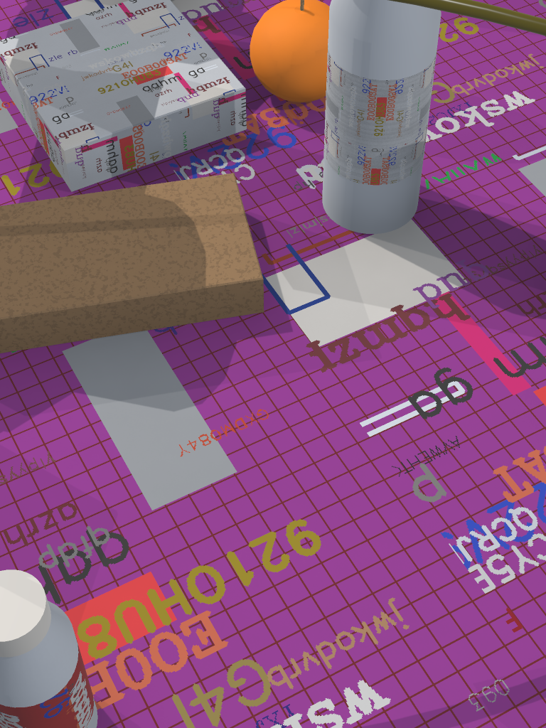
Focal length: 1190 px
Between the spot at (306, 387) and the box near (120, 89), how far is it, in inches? 9.7
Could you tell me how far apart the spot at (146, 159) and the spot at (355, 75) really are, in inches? 7.0
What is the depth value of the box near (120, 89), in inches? 29.9
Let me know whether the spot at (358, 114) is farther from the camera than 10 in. Yes.
